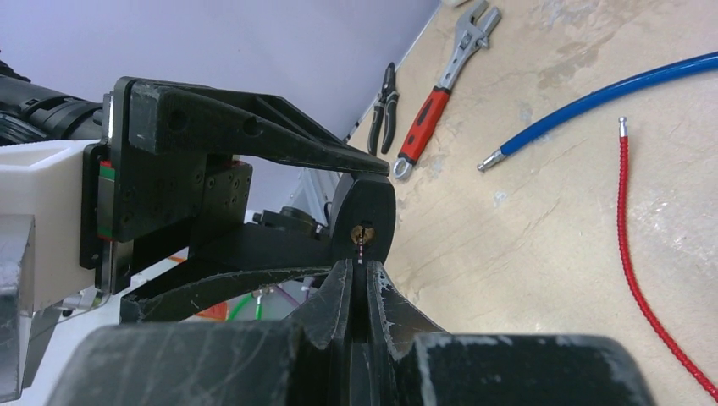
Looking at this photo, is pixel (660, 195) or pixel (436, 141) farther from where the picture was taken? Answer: Pixel (436, 141)
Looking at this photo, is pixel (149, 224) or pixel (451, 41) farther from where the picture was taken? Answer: Pixel (451, 41)
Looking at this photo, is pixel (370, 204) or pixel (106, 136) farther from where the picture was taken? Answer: Pixel (370, 204)
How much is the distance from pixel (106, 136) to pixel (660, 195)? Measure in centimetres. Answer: 33 cm
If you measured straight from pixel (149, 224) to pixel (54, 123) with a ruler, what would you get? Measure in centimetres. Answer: 7 cm
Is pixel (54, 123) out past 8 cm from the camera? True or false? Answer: True
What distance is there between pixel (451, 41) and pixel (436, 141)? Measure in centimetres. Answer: 16 cm
